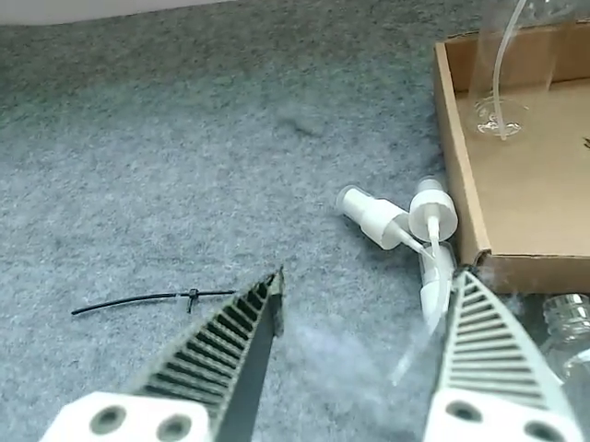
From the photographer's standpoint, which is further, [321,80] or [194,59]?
[194,59]

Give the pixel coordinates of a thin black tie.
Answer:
(152, 296)

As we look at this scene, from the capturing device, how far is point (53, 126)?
358mm

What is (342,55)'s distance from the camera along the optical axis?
336 mm

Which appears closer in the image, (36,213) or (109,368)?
(109,368)

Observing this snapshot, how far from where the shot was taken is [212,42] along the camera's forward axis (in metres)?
0.38

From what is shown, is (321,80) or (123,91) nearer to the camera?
(321,80)

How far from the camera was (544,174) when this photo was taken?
238 mm

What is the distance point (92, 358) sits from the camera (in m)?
0.23

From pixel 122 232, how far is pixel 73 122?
0.14m

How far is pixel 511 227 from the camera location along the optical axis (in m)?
0.22

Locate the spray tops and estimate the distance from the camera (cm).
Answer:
[413, 223], 21.1 cm

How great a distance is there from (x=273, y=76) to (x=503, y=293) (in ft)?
0.77

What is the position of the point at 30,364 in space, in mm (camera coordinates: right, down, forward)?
(-150, 82, 237)

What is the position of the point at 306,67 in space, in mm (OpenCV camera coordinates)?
(10, -123, 336)

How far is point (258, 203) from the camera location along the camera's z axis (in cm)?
26.9

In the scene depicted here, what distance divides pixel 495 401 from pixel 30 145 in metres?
0.39

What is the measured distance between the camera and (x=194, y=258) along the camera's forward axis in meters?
0.26

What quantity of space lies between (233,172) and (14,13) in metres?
0.38
